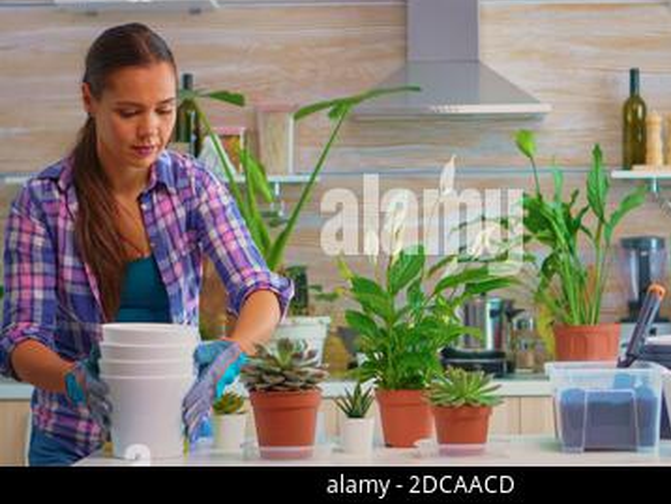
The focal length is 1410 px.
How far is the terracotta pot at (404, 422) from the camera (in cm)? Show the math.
Endpoints: (404, 389), (404, 448)
Physical size: about 8.8 cm
Size in the image = 448 - 389 = 59 px
Distance = focal length * physical size / size in the image = 1410 * 8.8 / 59 = 210.3 cm
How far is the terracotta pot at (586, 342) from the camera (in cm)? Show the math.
Endpoints: (554, 342), (619, 342)
Physical size: about 17.2 cm
Size in the image = 619 - 554 = 65 px
Distance = focal length * physical size / size in the image = 1410 * 17.2 / 65 = 373.1 cm
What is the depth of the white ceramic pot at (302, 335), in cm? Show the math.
Endpoints: (274, 336), (328, 336)
Physical size: about 14.6 cm
Size in the image = 328 - 274 = 54 px
Distance = focal length * physical size / size in the image = 1410 * 14.6 / 54 = 381.2 cm
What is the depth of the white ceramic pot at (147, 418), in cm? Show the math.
Endpoints: (151, 376), (151, 459)
Physical size: about 10.6 cm
Size in the image = 459 - 376 = 83 px
Distance = focal length * physical size / size in the image = 1410 * 10.6 / 83 = 180.1 cm
